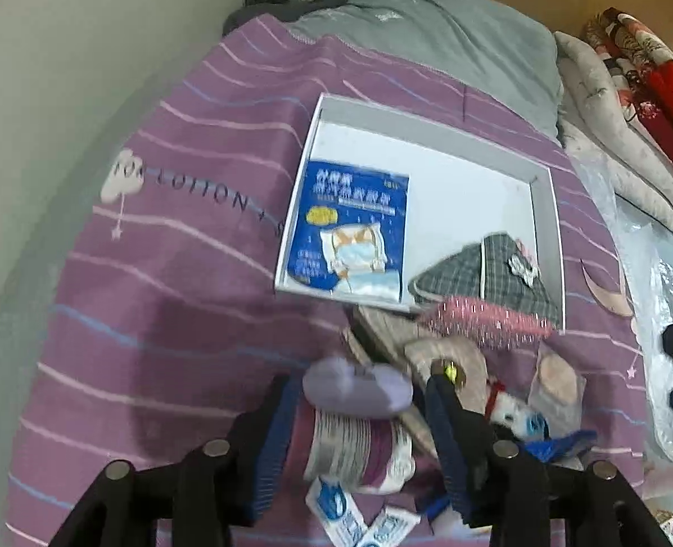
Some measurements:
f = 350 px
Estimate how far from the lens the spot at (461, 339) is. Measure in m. about 0.228 m
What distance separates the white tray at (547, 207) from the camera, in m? about 0.324 m
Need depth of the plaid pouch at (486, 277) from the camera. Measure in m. about 0.265 m
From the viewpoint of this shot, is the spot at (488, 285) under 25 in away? yes
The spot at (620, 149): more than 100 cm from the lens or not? no
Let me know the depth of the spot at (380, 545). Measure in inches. about 6.9 in
